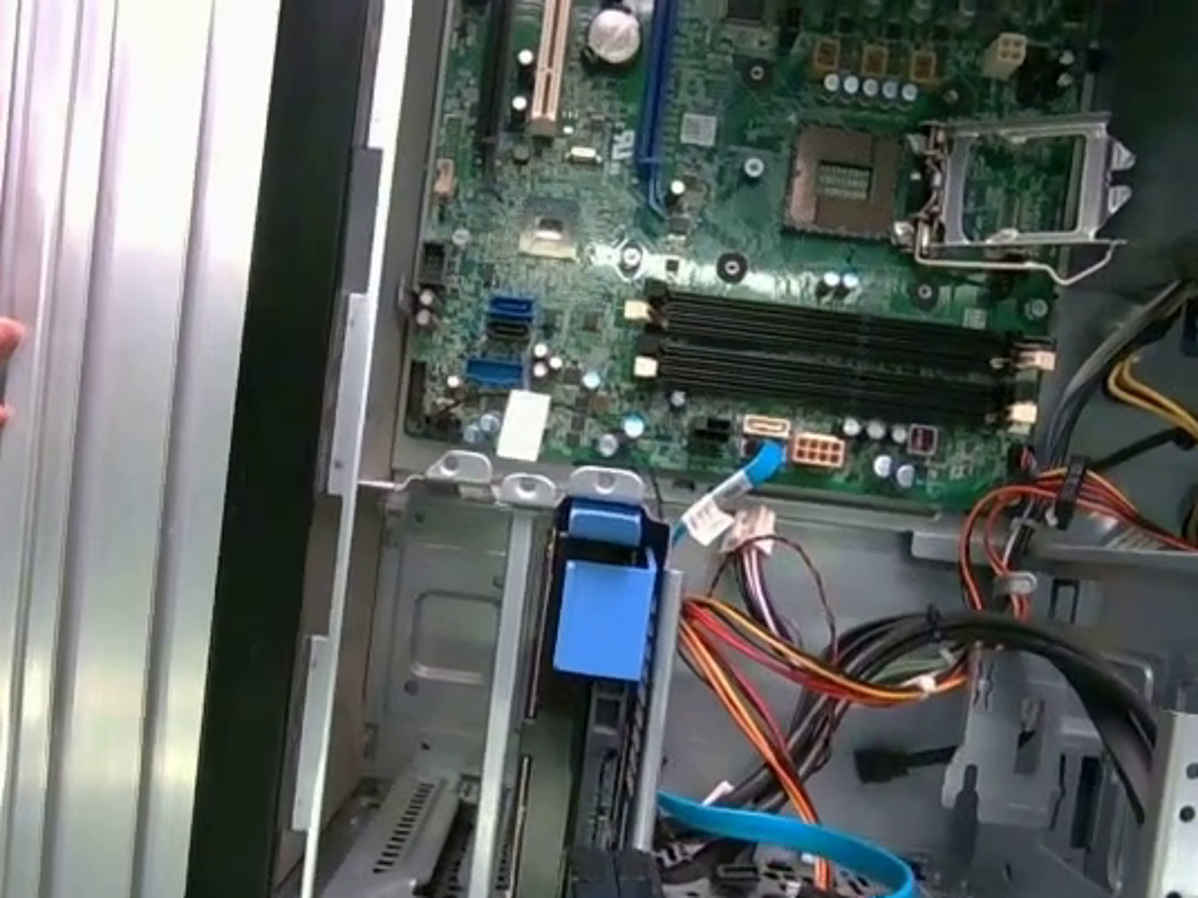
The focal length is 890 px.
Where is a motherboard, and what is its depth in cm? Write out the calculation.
Pixel: (728, 225)
Edge pixels: (423, 242), (1063, 255)
Span in pixels = sqrt((1063 - 423)^2 + (255 - 242)^2) = 640 px
Real span ≈ 24.0 cm
Distance from the camera = focal length * real span / span in pixels = 890 * 24.0 / 640 = 33.4 cm
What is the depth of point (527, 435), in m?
0.285
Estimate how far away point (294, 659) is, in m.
0.192
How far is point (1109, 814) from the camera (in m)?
0.339
